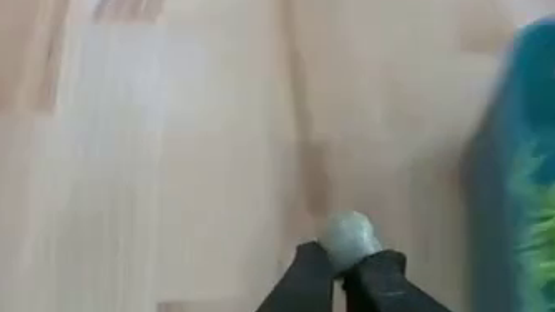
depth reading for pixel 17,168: 20.9 centimeters
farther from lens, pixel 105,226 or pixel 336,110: pixel 336,110
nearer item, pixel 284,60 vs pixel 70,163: pixel 70,163
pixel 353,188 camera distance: 21.5 centimeters
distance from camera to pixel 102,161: 21.2 centimeters
